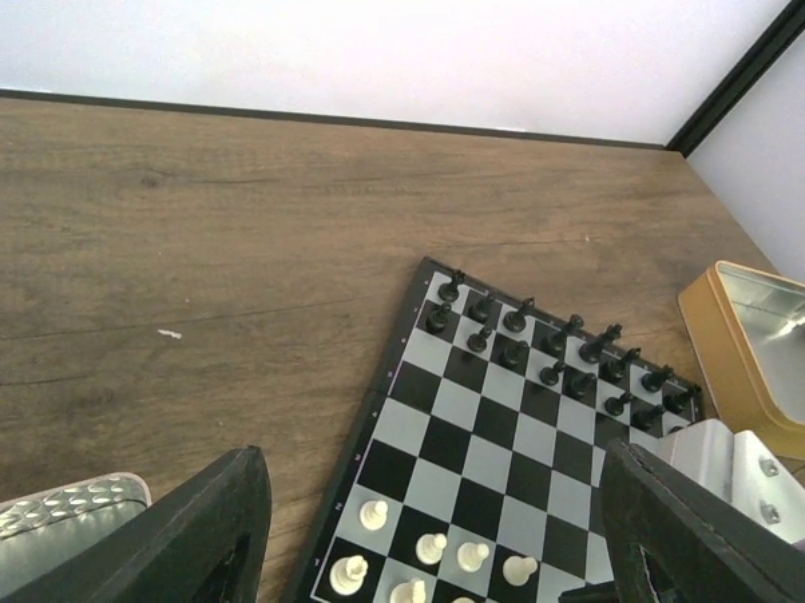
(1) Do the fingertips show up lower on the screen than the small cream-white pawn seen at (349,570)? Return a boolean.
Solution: False.
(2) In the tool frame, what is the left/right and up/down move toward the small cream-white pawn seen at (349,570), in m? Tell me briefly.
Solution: You'd move 0.045 m to the left and 0.181 m down.
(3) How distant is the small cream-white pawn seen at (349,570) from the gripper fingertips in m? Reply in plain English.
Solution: Straight-line range from the fingertips to the small cream-white pawn seen at (349,570): 0.219 m.
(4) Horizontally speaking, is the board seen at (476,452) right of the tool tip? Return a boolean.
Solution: true
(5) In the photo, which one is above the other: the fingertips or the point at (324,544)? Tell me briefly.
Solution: In the photo, the fingertips are above the point at (324,544).
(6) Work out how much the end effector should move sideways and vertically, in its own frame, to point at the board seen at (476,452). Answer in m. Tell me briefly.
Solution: You'd move 0.029 m to the right and 0.180 m down.
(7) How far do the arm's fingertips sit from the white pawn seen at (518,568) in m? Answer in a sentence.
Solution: Measured at the fingertips, my distance to the white pawn seen at (518,568) is 0.259 m.
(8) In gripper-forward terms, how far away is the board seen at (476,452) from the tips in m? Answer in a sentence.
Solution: The board seen at (476,452) lies ahead of the gripper tips, along the gripper axis, by 0.203 m.
